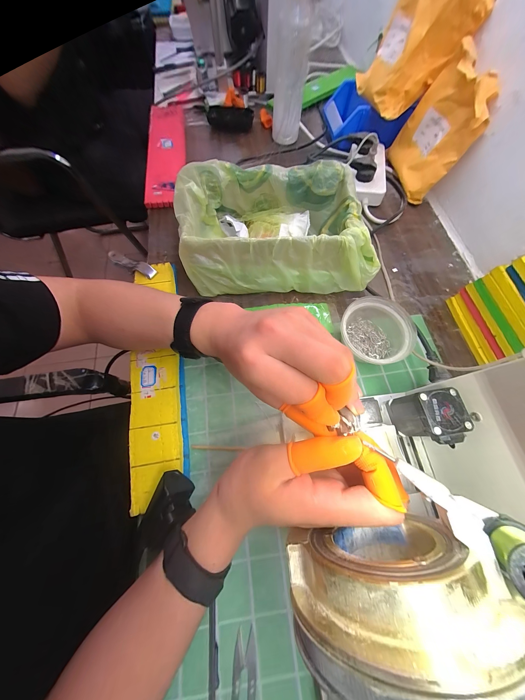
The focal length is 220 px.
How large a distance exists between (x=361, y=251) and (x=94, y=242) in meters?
1.64

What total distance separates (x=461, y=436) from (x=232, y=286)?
32.8 cm

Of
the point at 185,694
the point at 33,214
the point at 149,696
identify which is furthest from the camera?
the point at 33,214

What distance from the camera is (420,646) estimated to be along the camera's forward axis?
0.298ft

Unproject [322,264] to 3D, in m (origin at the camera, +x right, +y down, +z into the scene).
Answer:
(0.091, -0.129, 0.332)

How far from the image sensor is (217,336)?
20.4cm

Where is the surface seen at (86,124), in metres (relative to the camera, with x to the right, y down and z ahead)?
(-0.576, -0.738, 0.721)

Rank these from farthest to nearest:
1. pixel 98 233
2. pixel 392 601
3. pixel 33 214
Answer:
pixel 98 233 → pixel 33 214 → pixel 392 601

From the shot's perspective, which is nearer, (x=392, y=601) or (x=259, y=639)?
(x=392, y=601)

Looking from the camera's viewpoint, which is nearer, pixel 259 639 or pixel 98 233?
pixel 259 639

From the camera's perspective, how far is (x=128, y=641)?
17.1 centimetres

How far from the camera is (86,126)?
724mm

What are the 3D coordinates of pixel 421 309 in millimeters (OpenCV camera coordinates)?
(270, -70, 375)

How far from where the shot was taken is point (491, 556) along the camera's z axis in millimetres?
117

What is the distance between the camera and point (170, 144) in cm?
49.0

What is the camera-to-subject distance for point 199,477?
0.914 feet

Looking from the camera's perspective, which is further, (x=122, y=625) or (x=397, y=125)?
(x=397, y=125)

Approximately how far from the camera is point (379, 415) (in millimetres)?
189

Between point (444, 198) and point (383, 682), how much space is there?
25.08 inches

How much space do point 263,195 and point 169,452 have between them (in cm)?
38.6

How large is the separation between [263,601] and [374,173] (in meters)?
0.68

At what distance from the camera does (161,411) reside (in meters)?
0.28

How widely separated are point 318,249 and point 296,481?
0.28 metres
